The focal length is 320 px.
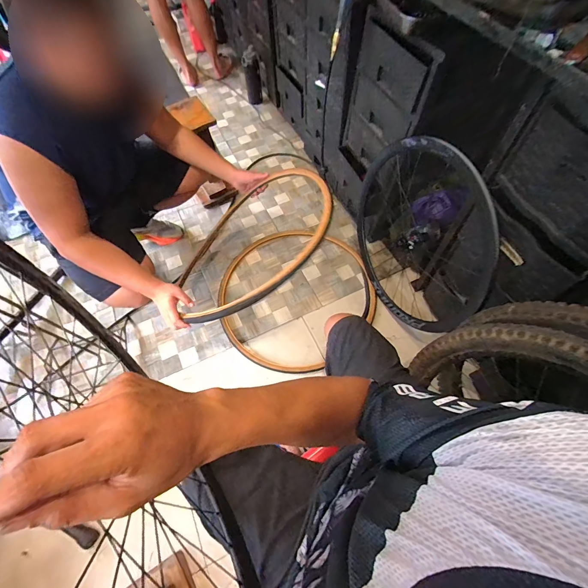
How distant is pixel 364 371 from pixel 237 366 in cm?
67.9

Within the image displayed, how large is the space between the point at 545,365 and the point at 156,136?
1270 mm

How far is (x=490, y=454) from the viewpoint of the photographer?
9.22 inches

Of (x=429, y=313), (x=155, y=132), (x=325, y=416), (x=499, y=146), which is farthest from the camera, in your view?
(x=429, y=313)

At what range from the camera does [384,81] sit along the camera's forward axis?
101.8 cm

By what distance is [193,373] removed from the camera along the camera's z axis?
1.199m

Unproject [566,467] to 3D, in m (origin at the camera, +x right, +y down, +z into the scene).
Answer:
(0.168, 0.107, 0.197)

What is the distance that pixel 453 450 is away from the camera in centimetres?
26.1

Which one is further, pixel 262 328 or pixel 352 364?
pixel 262 328

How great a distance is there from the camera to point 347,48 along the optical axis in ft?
3.569

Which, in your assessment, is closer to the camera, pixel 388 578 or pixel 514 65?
pixel 388 578

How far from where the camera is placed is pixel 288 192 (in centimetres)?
166.0

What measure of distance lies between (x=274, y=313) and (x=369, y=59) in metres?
0.940

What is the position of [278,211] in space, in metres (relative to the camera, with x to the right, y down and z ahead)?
(-0.074, -0.406, 1.559)

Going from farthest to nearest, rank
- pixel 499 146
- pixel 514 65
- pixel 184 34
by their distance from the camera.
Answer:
pixel 184 34 > pixel 499 146 > pixel 514 65

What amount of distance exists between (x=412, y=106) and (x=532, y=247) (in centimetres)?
54.1

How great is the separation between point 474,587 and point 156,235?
1516 millimetres

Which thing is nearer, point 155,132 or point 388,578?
point 388,578

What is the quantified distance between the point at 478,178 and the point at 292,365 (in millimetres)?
810

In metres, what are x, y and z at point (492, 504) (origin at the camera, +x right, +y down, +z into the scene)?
(0.130, 0.138, 0.209)

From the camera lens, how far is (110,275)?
0.903 m

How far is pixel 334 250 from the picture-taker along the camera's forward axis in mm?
1409

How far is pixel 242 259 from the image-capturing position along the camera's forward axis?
4.676ft
